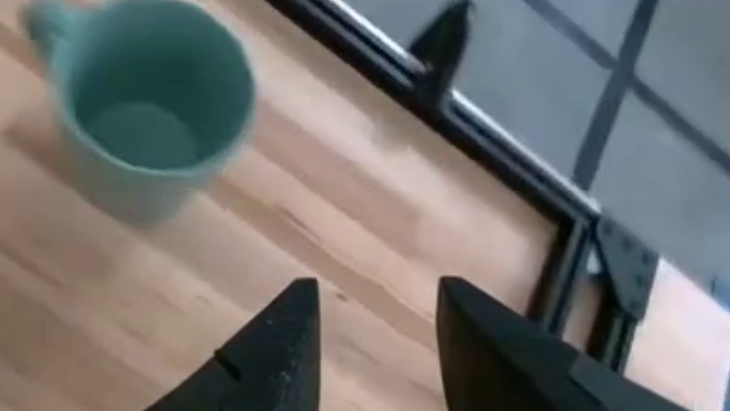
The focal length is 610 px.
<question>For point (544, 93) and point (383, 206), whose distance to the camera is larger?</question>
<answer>Point (544, 93), it's more distant.</answer>
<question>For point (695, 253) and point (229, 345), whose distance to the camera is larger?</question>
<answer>Point (695, 253), it's more distant.</answer>
